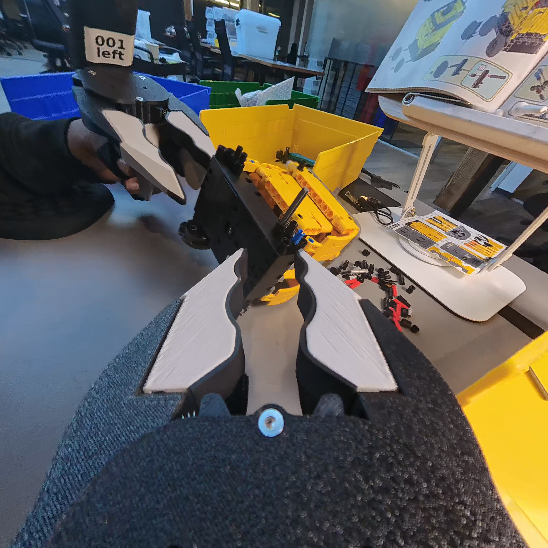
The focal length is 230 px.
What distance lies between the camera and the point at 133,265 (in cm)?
24.4

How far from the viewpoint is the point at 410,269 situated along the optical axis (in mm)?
301

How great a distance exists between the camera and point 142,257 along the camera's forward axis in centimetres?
25.4

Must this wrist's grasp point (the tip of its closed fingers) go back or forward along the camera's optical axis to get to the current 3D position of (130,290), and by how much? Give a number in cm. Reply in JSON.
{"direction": "forward", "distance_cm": 6.8}

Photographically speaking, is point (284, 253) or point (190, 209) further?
point (190, 209)

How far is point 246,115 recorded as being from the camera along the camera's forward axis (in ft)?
1.384

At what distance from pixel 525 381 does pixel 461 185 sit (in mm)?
2460

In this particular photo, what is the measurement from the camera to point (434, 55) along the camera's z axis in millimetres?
245

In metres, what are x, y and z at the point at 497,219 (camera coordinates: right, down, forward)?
(2.097, -0.509, 2.162)

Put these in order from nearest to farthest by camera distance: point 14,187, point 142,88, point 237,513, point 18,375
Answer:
point 237,513 < point 18,375 < point 142,88 < point 14,187

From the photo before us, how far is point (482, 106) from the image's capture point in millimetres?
216

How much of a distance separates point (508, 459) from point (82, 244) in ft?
1.379

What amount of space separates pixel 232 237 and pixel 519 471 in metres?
0.257

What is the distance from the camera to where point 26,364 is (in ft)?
0.534

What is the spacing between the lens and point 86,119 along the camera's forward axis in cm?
18.5

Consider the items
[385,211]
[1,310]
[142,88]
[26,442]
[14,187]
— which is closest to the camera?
[26,442]

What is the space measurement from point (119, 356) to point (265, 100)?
0.608m

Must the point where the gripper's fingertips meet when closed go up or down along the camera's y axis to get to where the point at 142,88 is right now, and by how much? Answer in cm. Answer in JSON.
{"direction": "up", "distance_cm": 16.4}

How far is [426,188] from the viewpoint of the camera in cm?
256.5

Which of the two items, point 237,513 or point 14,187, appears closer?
point 237,513

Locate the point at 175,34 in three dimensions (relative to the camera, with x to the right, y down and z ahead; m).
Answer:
(-1.760, -4.302, 4.128)

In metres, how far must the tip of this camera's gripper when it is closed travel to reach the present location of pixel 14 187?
0.309

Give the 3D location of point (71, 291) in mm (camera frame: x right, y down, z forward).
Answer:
(-186, 16, 211)

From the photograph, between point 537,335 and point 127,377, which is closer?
point 127,377

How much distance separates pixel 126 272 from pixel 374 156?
12.324 feet

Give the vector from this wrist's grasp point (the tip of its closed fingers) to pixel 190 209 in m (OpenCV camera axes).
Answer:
(-0.123, -0.080, 0.184)

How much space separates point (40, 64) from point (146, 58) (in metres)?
4.076
